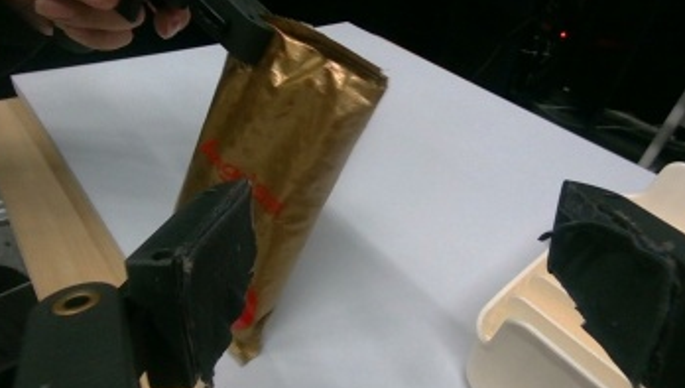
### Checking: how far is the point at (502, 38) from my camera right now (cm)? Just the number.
157.2

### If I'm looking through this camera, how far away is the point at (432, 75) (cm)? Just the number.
61.7

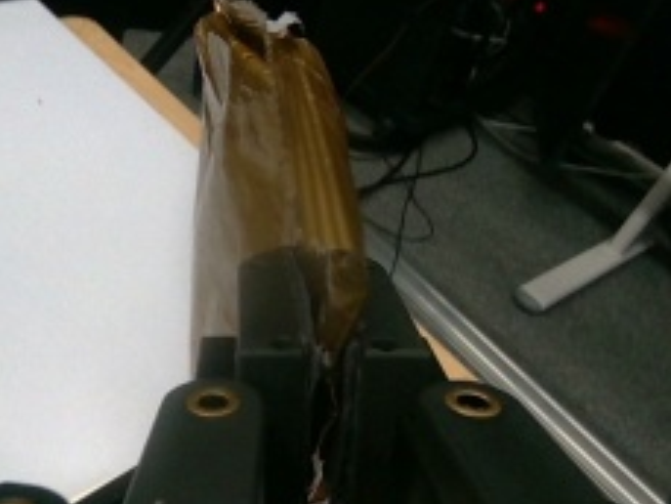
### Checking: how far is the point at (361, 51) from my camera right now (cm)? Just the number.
161.5

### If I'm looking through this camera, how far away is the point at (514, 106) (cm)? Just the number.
218.0

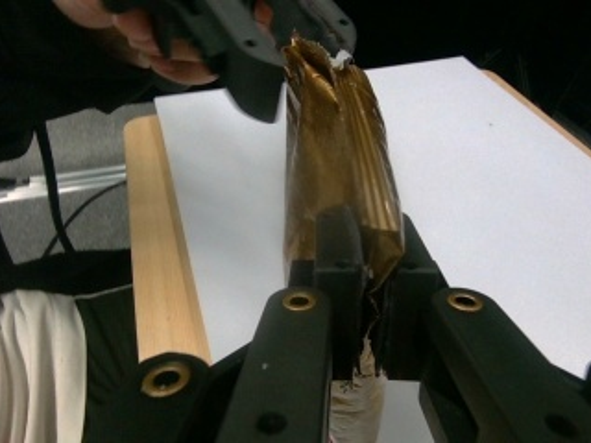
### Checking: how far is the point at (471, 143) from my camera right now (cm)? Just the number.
50.3

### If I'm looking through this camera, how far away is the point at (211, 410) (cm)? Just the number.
6.1

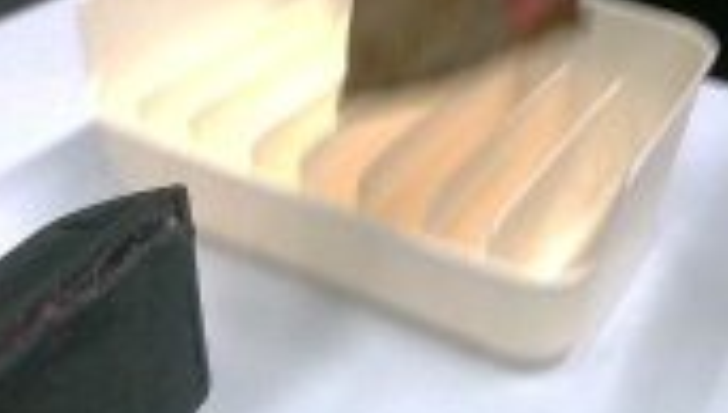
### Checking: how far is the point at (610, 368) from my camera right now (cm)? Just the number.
33.9

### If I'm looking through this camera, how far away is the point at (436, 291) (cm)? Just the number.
33.3

